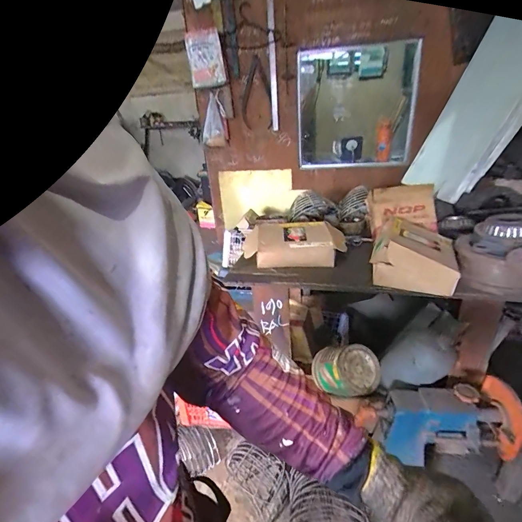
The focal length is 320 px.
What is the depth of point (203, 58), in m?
1.62
